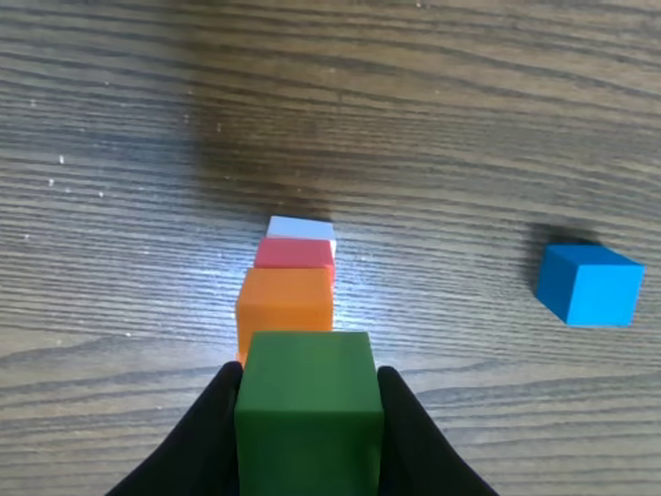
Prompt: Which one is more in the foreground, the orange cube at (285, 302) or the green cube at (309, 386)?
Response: green cube

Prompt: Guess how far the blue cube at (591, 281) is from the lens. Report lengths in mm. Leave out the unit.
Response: 180

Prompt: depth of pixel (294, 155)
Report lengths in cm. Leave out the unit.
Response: 18

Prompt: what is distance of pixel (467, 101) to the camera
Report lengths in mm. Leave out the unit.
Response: 183

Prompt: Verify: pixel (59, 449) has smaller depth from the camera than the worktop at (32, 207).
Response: No.

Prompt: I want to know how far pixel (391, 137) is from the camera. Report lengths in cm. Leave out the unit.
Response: 18

